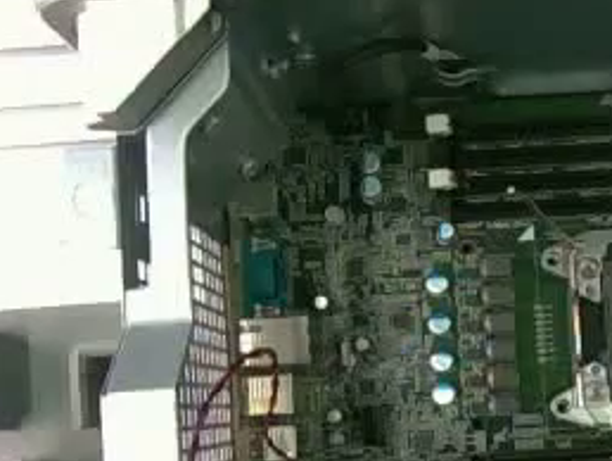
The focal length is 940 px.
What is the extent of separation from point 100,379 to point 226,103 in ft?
0.472

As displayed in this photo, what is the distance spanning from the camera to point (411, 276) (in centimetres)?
35.7

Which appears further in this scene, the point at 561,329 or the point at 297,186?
the point at 297,186

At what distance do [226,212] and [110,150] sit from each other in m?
0.101

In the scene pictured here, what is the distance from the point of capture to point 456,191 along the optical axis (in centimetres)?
35.4

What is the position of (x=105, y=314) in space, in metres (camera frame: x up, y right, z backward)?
(-0.034, -0.078, -0.388)

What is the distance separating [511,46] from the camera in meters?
0.316

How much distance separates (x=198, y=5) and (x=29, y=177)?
0.661 feet

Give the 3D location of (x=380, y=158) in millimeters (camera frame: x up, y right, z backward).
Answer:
(27, 29, -368)

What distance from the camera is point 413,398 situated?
0.349 m

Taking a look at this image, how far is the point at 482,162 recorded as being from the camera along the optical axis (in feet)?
1.173

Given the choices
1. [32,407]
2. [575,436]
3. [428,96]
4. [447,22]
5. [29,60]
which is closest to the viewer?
[447,22]

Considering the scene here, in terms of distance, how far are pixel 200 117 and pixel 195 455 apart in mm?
85

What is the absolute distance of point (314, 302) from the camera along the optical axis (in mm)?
361

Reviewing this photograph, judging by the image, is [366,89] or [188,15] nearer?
[188,15]

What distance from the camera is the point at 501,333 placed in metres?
0.343

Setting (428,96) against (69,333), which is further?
(69,333)

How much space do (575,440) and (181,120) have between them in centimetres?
19.3

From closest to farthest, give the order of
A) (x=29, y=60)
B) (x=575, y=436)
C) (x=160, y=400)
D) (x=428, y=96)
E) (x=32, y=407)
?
(x=160, y=400) → (x=575, y=436) → (x=428, y=96) → (x=32, y=407) → (x=29, y=60)

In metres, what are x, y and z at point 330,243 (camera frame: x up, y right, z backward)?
(-0.005, 0.010, -0.365)

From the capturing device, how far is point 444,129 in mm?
349

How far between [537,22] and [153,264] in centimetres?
14.3

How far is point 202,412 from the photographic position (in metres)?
0.277
